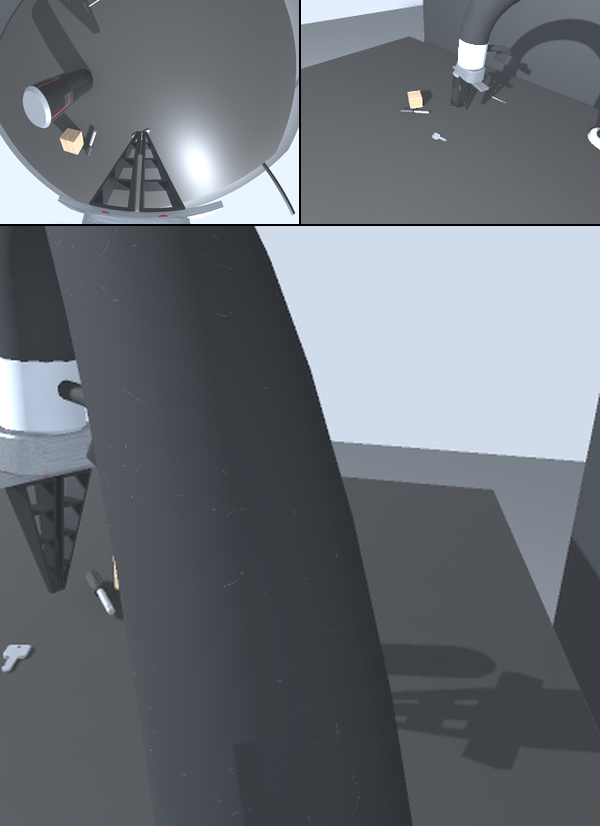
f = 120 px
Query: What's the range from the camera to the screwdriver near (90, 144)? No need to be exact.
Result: I'd estimate 27 cm.
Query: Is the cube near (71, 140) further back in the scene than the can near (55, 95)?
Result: yes
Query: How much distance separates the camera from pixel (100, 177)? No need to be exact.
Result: Roughly 36 cm from the viewpoint.
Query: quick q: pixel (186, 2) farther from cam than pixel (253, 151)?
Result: no
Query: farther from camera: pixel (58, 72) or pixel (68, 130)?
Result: Pixel (68, 130) is further away.
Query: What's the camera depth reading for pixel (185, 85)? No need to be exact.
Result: The camera is 22 cm from pixel (185, 85).
